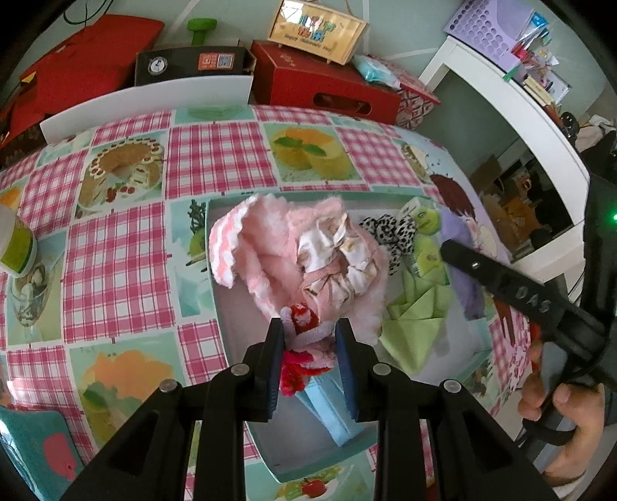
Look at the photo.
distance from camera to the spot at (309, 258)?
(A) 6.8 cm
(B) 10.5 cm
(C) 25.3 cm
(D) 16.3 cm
D

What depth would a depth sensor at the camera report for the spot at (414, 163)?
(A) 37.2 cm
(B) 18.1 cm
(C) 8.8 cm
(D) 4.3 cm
A

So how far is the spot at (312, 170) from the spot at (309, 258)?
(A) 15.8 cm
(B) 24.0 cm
A

